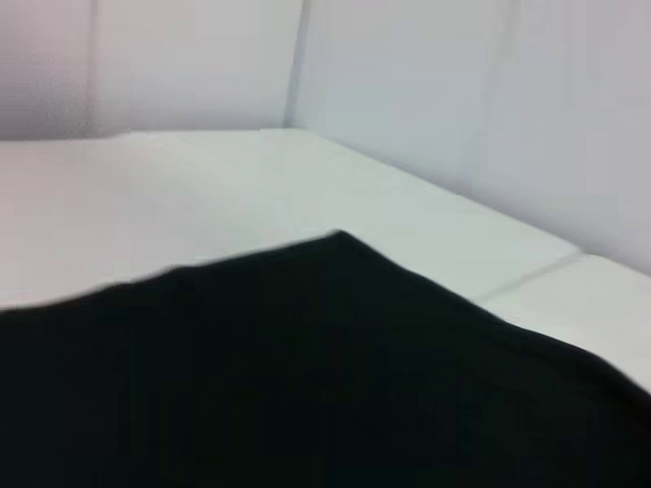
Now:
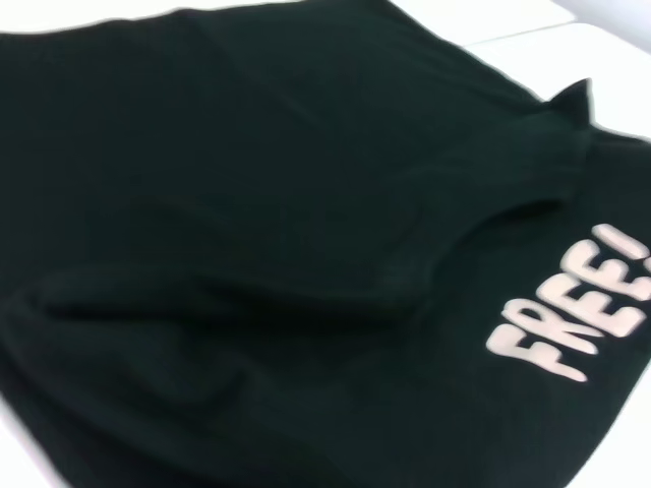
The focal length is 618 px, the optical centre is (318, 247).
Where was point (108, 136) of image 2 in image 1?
[201, 444]
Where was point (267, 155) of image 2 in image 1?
[351, 446]
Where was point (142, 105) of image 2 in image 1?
[229, 402]
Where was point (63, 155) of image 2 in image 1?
[163, 473]
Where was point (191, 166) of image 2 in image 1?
[282, 469]
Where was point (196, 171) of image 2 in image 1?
[287, 475]
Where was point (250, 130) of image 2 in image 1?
[331, 418]
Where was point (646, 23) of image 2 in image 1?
out of view
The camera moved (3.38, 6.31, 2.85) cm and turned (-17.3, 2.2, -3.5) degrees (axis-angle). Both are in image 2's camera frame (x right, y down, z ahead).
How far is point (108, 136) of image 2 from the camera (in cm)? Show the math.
Same point in image 1: (201, 444)
Lens distortion: small
Without the rotation = (201, 444) rotated by (17.3, -2.2, 3.5) degrees = (176, 244)
Shift in y = 244 - 136 = 108 px
Pixels from centre = 244 - 247 = -3 px
Depth = (focal length × move down - pixels from centre × move ahead) / shift = (618 × 6.31 - (-3) × 2.85) / 108 = (3899.58 - (-8.55)) / 108 = 3908.13 / 108 = 36.2 cm
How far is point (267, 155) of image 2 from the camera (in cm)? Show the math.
Same point in image 1: (351, 446)
Lens distortion: small
Without the rotation = (351, 446) rotated by (17.3, -2.2, 3.5) degrees = (320, 254)
Shift in y = 254 - 155 = 99 px
Pixels from centre = 254 - 247 = 7 px
Depth = (focal length × move down - pixels from centre × move ahead) / shift = (618 × 6.31 - 7 × 2.85) / 99 = (3899.58 - 19.95) / 99 = 3879.63 / 99 = 39.2 cm
